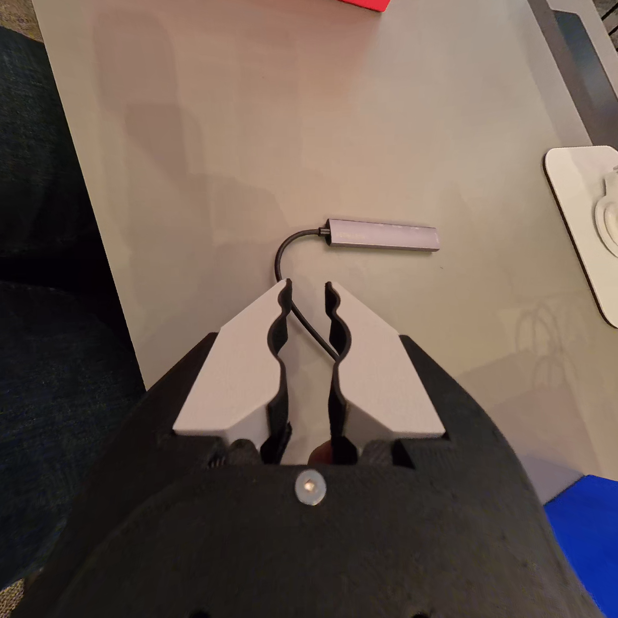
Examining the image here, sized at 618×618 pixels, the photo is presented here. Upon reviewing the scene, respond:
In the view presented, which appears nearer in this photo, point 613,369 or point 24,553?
point 24,553

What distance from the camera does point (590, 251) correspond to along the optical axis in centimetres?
30.0

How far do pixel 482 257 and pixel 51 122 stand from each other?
395 millimetres

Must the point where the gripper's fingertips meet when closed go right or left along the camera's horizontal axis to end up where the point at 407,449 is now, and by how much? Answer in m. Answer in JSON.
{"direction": "right", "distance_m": 0.022}

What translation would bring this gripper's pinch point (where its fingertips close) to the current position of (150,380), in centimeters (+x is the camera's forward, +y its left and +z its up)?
(0.4, 9.6, -5.8)

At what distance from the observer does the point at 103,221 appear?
0.164m

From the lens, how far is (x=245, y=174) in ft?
0.650

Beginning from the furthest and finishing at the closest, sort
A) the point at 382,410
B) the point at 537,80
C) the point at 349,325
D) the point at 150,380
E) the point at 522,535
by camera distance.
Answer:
the point at 537,80 → the point at 150,380 → the point at 349,325 → the point at 382,410 → the point at 522,535

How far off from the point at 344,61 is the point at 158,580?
0.351 m

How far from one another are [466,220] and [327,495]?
0.286 metres

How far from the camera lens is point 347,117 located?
0.236m

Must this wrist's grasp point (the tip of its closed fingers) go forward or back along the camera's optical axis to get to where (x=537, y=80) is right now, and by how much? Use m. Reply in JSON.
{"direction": "forward", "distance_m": 0.186}

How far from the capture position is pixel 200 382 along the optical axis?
75mm

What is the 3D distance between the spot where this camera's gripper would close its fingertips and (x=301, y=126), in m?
0.155

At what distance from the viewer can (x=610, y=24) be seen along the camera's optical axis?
203.7 cm

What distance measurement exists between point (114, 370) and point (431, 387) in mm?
228

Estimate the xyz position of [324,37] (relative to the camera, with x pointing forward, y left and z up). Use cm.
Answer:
(24.5, -1.5, 25.6)

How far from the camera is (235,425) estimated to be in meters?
0.064

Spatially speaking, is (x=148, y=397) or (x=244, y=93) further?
(x=244, y=93)

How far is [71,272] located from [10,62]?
162 millimetres

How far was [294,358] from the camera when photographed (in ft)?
0.604

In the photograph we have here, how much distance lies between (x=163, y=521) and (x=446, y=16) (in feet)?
1.638

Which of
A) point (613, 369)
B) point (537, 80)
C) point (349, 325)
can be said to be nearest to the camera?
point (349, 325)

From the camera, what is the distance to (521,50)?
340mm

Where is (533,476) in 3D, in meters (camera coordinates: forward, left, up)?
(0.225, -0.194, -0.146)

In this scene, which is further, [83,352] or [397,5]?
[397,5]

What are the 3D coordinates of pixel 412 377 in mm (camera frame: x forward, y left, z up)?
(78, -31, -21)
